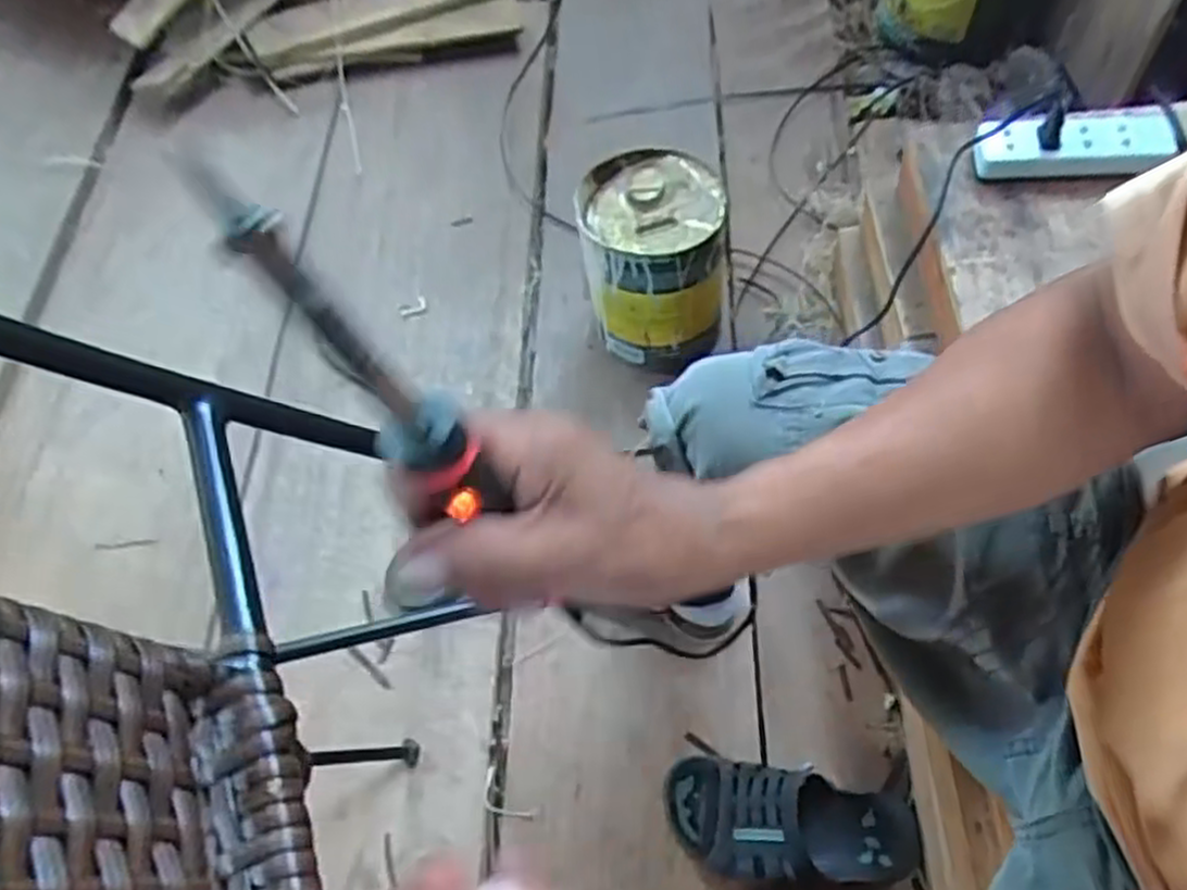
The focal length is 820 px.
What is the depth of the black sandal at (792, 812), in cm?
75.7
